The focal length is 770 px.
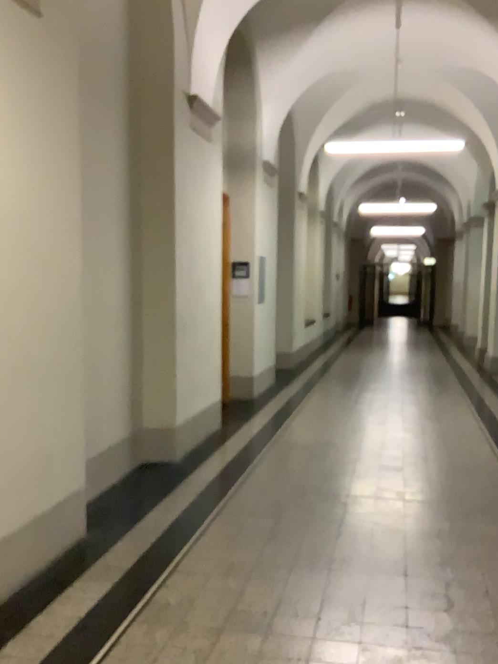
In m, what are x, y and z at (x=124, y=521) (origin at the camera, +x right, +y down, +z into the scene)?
(-0.74, 1.13, 4.57)

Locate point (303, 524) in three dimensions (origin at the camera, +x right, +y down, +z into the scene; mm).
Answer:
(336, 1189, 4694)

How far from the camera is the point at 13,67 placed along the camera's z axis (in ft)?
12.0

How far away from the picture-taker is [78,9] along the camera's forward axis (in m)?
4.45

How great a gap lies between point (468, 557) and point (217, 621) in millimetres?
1587

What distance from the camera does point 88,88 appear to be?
15.3ft

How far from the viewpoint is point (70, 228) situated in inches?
171

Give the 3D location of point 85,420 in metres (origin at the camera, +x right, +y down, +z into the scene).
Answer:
(-0.98, 0.53, 4.63)

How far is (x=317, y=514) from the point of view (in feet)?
16.0

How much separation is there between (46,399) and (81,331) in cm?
58

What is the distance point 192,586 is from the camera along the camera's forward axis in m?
3.77

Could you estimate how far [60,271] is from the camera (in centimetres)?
421

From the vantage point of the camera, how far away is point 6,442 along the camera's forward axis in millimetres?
3596

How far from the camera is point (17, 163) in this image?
3.69 m
